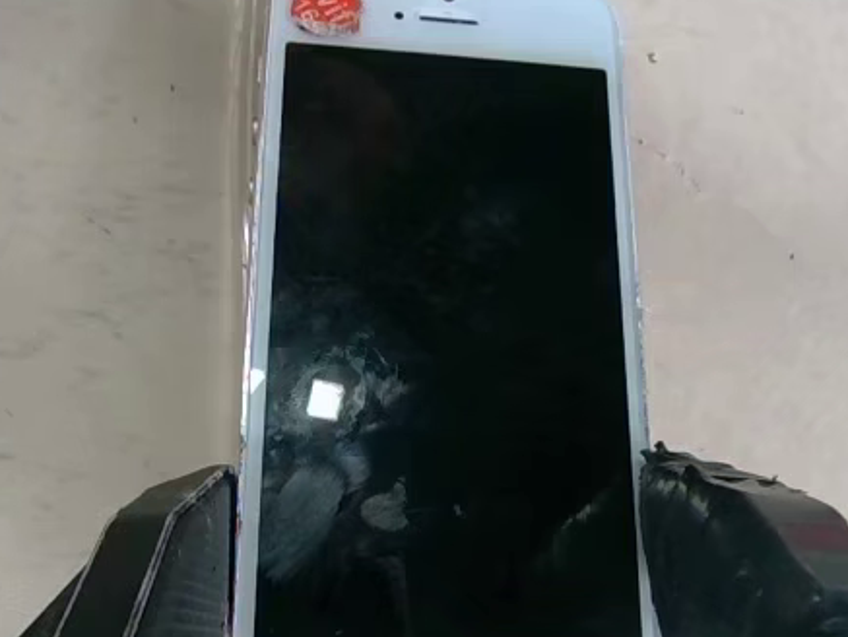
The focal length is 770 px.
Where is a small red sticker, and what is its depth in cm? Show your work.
Location: (325, 8)
Opposite edges: (290, 7), (363, 7)
Apparent span = 363 - 290 = 73 px
Real span ≈ 1.1 cm
Depth = focal length × real span / apparent span = 770 × 1.1 / 73 = 11.6 cm
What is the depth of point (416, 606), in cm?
9.6
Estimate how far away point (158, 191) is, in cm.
11.8
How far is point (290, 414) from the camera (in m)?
0.102
